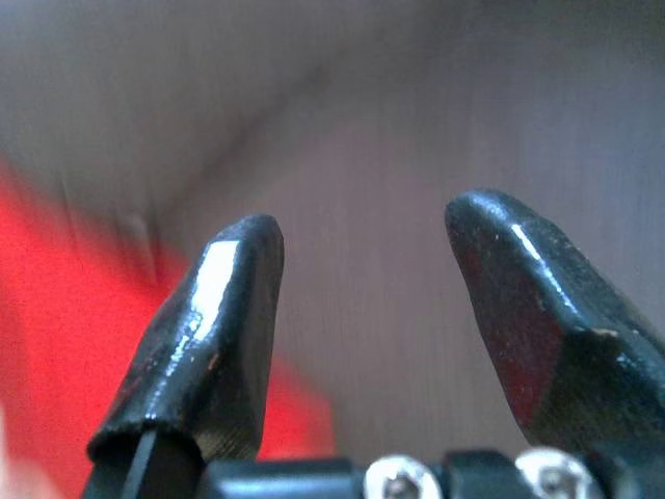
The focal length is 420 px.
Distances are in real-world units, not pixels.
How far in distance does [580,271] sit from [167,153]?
1.061 ft

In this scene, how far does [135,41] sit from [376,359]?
322 millimetres

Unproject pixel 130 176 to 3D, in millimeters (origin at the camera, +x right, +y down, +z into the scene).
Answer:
(-154, -55, 319)

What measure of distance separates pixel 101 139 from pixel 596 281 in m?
0.345

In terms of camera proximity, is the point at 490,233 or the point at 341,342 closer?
the point at 490,233

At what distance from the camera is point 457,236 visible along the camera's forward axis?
96 mm

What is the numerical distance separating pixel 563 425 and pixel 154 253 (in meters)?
0.320

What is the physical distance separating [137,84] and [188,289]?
32.8 cm

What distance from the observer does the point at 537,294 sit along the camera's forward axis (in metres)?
0.063

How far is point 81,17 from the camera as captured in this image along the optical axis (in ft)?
1.183

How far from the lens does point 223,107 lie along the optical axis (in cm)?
34.7

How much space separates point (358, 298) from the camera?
1.115ft

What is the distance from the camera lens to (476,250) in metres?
0.085

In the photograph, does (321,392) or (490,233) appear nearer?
(490,233)

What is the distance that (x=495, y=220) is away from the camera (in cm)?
7.7

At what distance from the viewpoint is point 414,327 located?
319 mm

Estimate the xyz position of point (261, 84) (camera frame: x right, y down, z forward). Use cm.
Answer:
(-6.1, -14.1, 36.0)

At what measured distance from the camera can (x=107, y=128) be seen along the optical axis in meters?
0.319

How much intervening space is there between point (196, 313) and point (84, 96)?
13.30 inches

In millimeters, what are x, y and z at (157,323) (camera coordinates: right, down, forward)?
(-25, 11, 61)

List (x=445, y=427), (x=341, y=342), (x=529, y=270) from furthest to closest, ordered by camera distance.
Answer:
(x=341, y=342), (x=445, y=427), (x=529, y=270)

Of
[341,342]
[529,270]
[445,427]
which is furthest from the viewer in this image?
[341,342]
